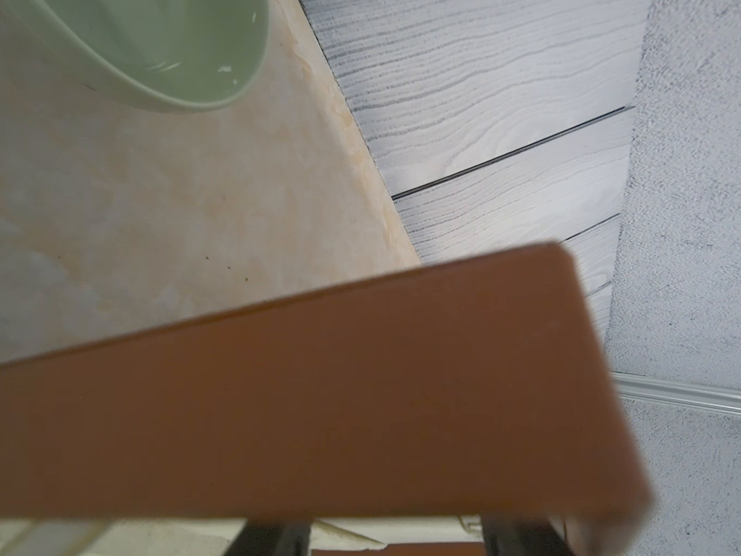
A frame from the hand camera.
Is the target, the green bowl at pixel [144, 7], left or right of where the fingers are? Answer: left
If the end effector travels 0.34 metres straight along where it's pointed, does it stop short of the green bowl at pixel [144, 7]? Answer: No.
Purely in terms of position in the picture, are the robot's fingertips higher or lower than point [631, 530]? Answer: Higher.
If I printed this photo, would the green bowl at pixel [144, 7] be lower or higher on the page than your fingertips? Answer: Higher.
